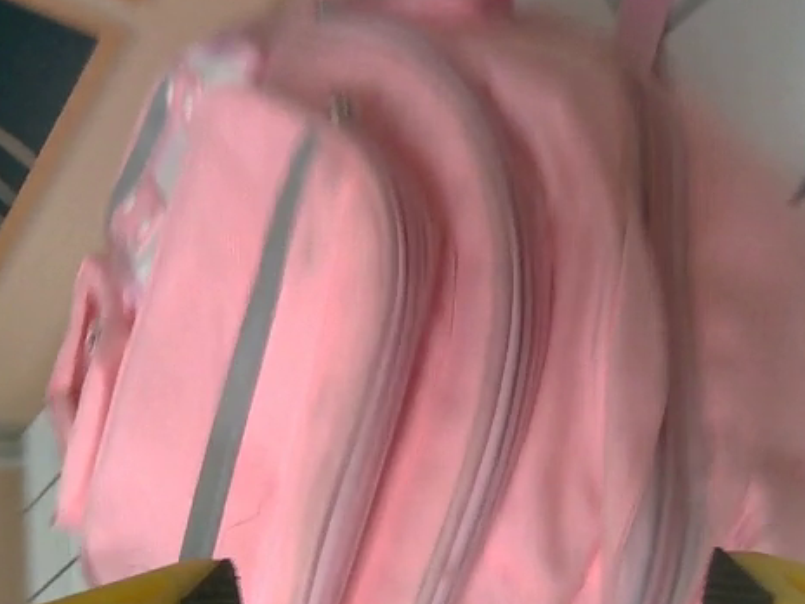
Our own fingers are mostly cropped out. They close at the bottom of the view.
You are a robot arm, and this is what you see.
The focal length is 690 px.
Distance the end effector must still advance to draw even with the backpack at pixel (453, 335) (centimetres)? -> Counting only the direction the gripper points, the backpack at pixel (453, 335) is ahead of the jaw tips by 10.3 cm.
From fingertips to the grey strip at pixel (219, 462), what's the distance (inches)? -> The Euclidean distance from the gripper fingertips to the grey strip at pixel (219, 462) is 6.5 in.
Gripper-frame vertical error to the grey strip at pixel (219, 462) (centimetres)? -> The up/down move of the end effector in its own frame that lines it up with the grey strip at pixel (219, 462) is 7.1 cm down.
